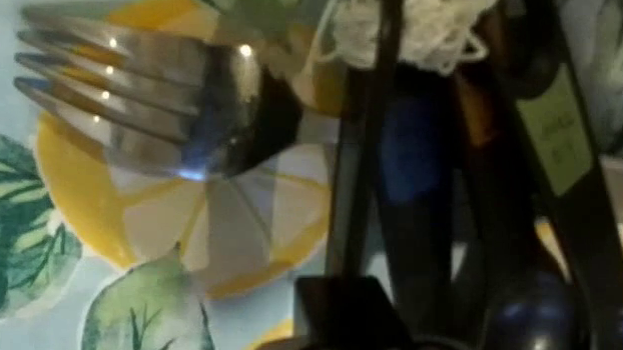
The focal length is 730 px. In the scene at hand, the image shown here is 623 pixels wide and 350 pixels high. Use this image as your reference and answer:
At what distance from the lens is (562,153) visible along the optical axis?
0.521 feet

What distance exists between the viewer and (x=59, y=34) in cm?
15.7

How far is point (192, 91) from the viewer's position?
155 mm

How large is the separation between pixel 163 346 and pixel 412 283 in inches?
2.75

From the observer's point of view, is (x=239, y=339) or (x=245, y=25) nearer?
(x=245, y=25)

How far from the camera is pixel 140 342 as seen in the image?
0.630ft

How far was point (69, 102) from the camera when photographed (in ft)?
0.526

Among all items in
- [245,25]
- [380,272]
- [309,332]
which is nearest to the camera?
[309,332]

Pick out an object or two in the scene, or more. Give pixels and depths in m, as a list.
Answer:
- gleaming fork (220, 100): 0.156 m

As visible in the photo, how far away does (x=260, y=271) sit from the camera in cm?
18.9

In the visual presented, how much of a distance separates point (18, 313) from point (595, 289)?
13.7 centimetres

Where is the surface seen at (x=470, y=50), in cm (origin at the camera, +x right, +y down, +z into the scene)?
(3.1, -2.5, 15.7)

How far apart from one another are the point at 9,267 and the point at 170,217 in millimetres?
44

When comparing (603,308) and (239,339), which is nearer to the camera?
(603,308)

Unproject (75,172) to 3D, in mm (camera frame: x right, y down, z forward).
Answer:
(-56, -1, 170)

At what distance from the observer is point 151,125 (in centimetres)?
15.8

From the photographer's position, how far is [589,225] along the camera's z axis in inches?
6.34

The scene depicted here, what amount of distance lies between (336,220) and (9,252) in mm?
82
